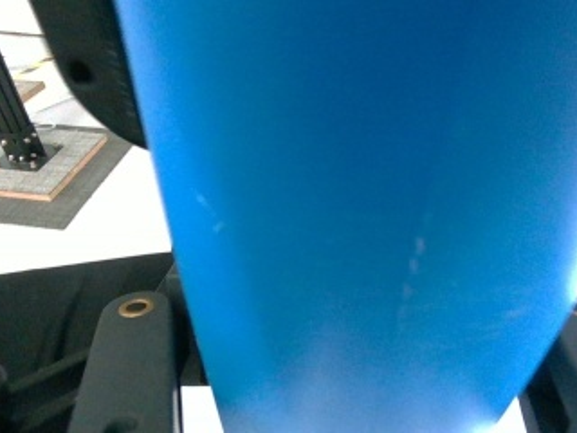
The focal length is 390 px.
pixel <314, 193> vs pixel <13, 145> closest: pixel <314, 193>
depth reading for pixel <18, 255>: 110 cm
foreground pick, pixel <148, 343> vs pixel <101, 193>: pixel <148, 343>
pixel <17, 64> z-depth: 220 cm
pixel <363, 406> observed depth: 7 cm
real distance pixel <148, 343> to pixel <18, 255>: 127 cm
